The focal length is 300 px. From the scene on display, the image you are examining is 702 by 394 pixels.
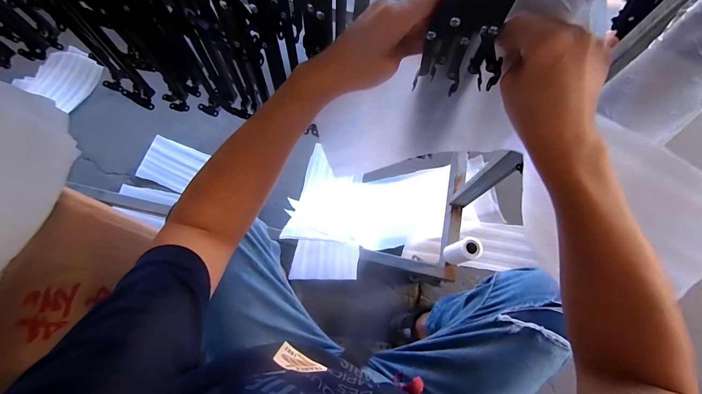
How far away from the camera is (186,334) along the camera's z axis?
22.4 centimetres

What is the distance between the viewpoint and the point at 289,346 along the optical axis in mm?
376

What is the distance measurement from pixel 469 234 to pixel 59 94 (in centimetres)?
131.4

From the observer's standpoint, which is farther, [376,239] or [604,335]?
[376,239]

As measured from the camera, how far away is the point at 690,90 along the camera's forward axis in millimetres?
242

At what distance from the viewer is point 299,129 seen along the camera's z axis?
0.292 m

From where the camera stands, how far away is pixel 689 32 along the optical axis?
21.6cm

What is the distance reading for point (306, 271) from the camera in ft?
2.027

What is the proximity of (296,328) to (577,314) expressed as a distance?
0.360 metres

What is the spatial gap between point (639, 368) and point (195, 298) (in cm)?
33.4

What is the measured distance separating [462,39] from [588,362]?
0.286m

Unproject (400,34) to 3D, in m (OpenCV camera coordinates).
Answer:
(0.040, -0.131, 0.243)

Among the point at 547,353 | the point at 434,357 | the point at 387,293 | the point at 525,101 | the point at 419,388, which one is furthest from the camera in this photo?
the point at 387,293

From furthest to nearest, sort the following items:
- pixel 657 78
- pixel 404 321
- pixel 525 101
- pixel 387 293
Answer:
pixel 387 293 → pixel 404 321 → pixel 657 78 → pixel 525 101

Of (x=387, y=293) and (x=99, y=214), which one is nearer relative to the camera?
(x=99, y=214)

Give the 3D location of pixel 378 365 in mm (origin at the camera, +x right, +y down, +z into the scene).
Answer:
(41, 254, 454)

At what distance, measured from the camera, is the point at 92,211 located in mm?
405

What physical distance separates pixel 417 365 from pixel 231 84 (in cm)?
49.3

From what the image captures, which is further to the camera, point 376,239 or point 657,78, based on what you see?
point 376,239

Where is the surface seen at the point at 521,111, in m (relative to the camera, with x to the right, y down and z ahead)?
(0.126, -0.063, 0.223)

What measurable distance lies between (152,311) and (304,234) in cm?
51.5

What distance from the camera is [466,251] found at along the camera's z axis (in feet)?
2.063

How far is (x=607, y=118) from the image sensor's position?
29.9 centimetres
